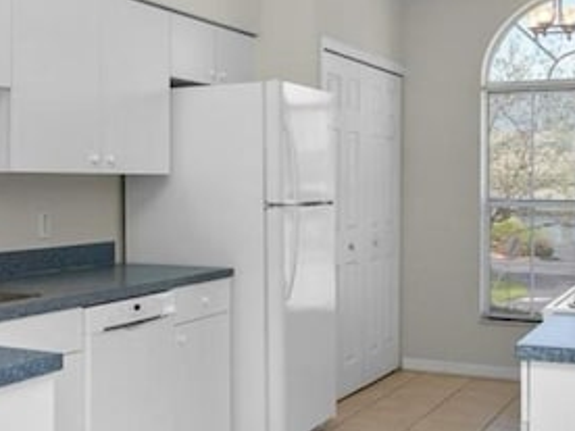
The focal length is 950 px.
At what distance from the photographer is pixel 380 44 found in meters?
6.39

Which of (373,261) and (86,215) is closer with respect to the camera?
(86,215)

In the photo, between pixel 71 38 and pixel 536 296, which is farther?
pixel 536 296

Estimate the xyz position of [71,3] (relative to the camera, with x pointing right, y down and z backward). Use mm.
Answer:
(-859, -850, -3683)

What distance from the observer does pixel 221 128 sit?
14.5ft

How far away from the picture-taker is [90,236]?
4.35 m

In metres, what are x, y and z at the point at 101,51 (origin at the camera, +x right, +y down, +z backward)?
(-0.78, -0.69, -3.89)

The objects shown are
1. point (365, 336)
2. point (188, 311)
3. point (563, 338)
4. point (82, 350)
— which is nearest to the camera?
point (563, 338)

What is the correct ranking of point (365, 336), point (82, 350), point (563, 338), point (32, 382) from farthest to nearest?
point (365, 336) → point (82, 350) → point (563, 338) → point (32, 382)

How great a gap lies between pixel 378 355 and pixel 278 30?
233 centimetres

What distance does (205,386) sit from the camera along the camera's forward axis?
4.15 metres

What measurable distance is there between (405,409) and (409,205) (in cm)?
172

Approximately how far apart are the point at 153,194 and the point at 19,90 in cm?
127

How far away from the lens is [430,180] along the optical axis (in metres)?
6.88

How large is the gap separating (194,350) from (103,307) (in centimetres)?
76

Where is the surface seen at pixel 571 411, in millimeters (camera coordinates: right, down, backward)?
(675, 469, -2411)

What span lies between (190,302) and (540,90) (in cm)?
357

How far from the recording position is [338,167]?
226 inches

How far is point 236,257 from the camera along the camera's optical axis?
441 cm

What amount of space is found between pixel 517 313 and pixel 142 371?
3706 millimetres

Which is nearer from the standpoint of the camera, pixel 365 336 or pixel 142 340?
pixel 142 340

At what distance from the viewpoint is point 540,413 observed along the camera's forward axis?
7.99 ft

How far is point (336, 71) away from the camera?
565 cm
